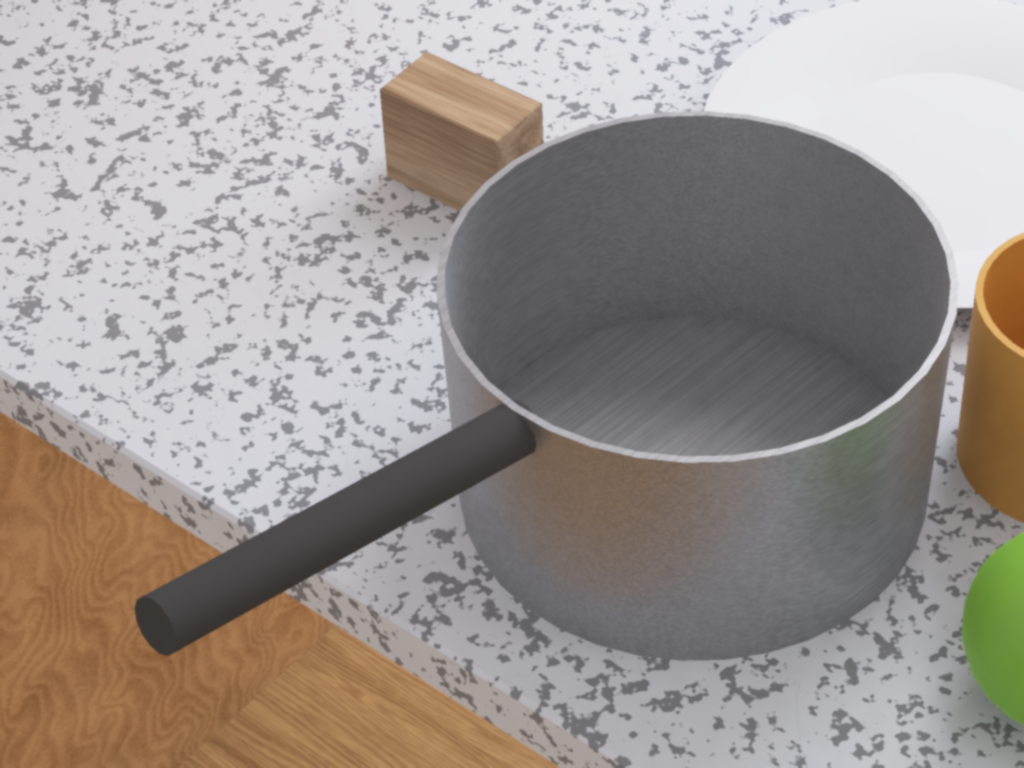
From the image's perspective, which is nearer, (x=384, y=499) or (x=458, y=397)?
(x=384, y=499)

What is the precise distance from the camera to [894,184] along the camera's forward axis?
1.037 m

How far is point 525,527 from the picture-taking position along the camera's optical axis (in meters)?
0.998

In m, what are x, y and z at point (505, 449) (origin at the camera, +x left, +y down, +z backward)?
(0.002, 0.024, -0.944)

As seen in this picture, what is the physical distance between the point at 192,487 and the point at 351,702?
78.7cm

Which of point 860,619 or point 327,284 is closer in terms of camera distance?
point 860,619

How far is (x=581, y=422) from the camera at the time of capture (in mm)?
1102

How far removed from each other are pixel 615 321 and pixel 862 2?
25.2 cm

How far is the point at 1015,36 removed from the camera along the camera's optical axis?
4.160 ft

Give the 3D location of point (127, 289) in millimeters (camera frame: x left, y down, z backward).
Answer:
(174, -43, -1178)

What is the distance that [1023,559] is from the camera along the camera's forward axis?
0.953 metres

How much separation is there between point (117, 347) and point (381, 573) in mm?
183

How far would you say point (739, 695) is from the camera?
3.283ft

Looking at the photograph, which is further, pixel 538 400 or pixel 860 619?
pixel 538 400

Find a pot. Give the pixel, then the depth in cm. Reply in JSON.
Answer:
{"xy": [667, 350], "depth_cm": 113.2}

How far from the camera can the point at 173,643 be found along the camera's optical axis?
2.804 ft

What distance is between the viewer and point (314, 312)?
1163 millimetres

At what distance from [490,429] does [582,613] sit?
0.106 meters
